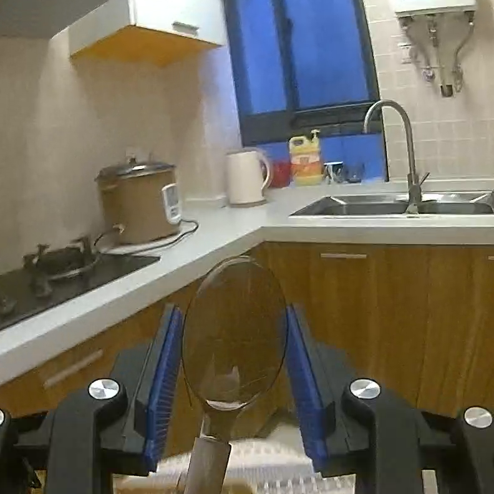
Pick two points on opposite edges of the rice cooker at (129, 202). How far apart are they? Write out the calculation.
Actual size ≈ 25.0 cm
Edges: (102, 208), (178, 192)
Apparent size = √((178 - 102)² + (208 - 192)²) = 78 px
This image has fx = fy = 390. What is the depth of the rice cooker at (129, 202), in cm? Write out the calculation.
Depth = focal length · actual size / apparent size = 390 · 25.0 / 78 = 125.0 cm
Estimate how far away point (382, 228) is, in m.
1.015
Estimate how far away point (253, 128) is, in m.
1.876
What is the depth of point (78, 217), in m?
1.313
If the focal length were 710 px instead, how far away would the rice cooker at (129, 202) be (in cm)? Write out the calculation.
Depth = focal length · actual size / apparent size = 710 · 25.0 / 78 = 227.6 cm
